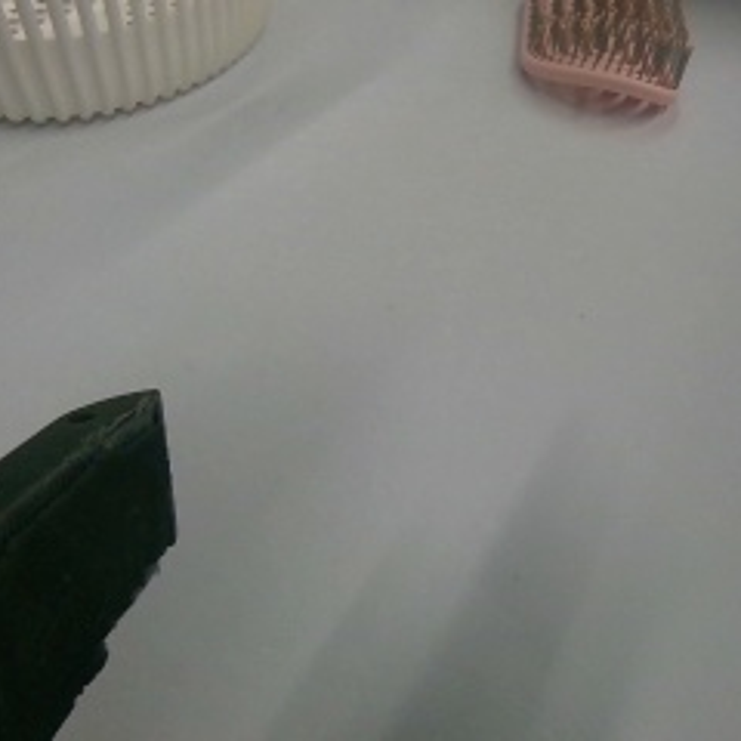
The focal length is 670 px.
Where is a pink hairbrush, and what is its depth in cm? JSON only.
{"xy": [603, 47], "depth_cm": 29.9}
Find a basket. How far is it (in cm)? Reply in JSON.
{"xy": [16, 60], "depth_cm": 20.3}
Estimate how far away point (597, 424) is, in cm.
18.5
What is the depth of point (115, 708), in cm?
12.7
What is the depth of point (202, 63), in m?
0.242
